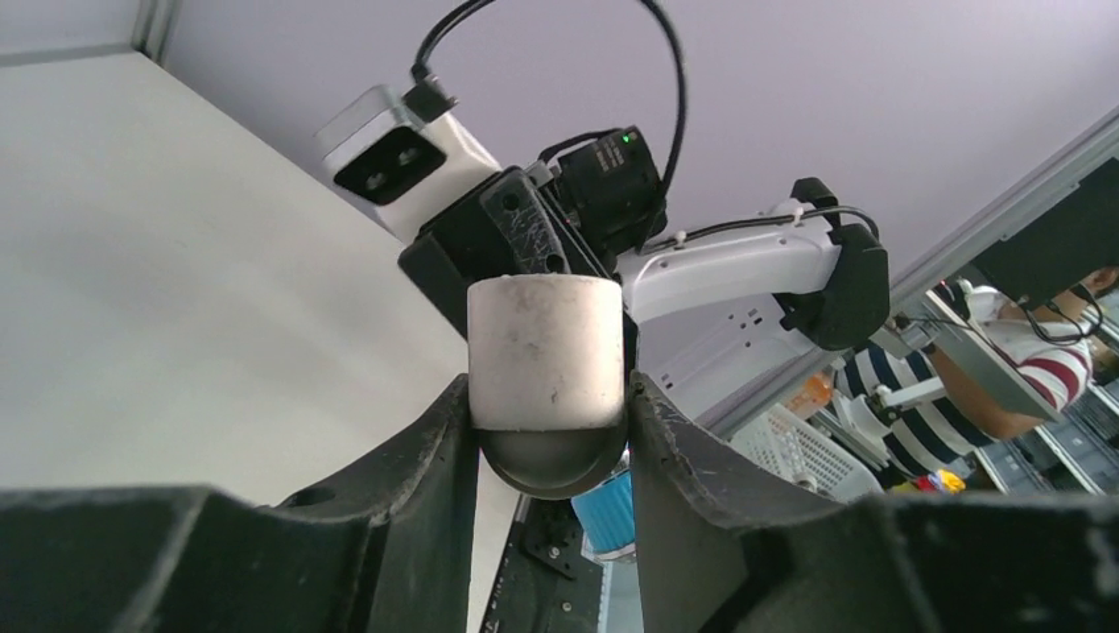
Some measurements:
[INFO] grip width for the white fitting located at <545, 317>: 33 mm.
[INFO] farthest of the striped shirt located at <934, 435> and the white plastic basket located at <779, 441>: The striped shirt.
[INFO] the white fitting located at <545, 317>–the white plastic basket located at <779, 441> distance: 857 mm.
